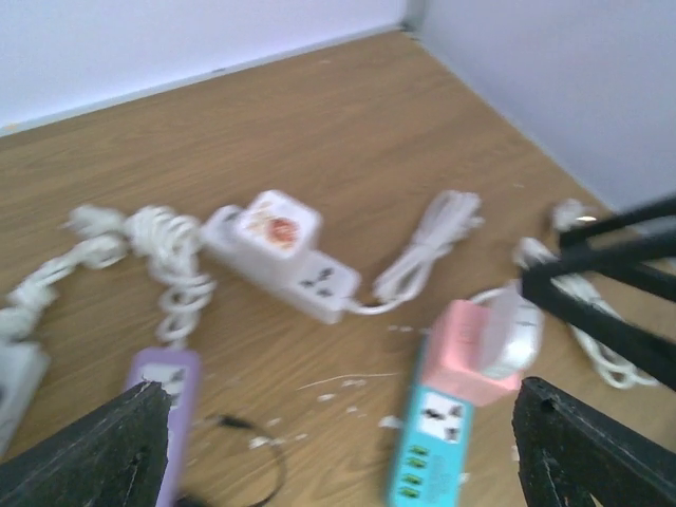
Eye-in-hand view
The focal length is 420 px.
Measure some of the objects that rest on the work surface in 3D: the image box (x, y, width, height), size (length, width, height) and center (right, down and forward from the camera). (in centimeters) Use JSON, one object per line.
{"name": "white power strip", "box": [202, 190, 280, 134], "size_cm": [28.9, 12.7, 9.2], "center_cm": [2.0, -1.0, 40.4]}
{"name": "bundled white cable", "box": [346, 191, 137, 124], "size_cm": [18.6, 5.5, 4.6], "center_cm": [8.4, 0.2, 43.5]}

